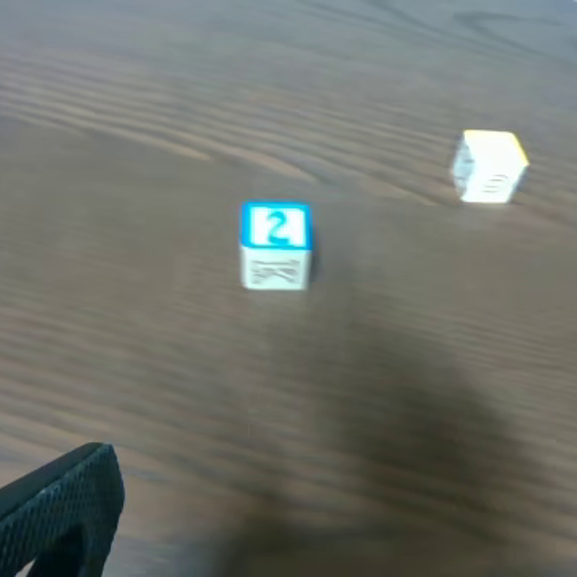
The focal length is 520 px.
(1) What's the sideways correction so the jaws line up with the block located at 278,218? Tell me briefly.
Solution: About 0.035 m to the left.
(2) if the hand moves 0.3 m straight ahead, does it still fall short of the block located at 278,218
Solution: no
